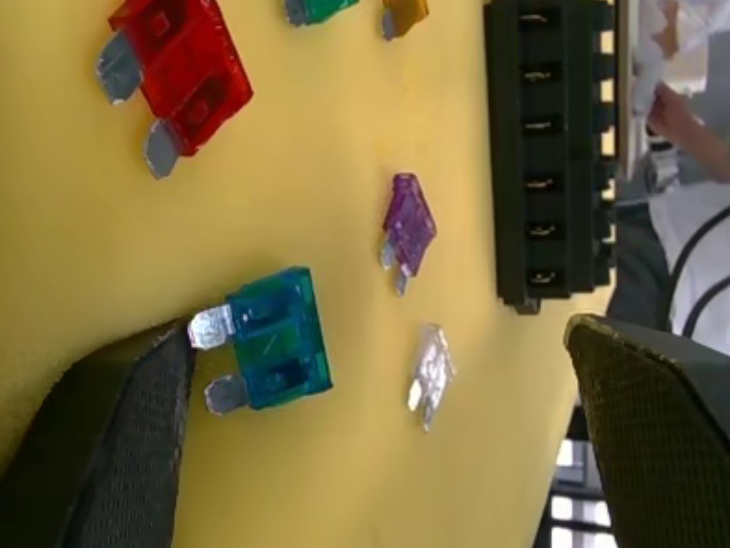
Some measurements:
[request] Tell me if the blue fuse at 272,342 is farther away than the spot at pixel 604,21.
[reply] no
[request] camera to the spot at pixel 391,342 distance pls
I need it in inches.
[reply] ~6.1 in
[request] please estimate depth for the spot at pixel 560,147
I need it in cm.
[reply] ~23.0 cm
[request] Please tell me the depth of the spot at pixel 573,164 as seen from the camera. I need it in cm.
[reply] ~23.1 cm
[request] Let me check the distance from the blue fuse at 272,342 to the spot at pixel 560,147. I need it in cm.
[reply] ~15.8 cm
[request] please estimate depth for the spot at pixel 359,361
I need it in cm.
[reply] ~13.9 cm
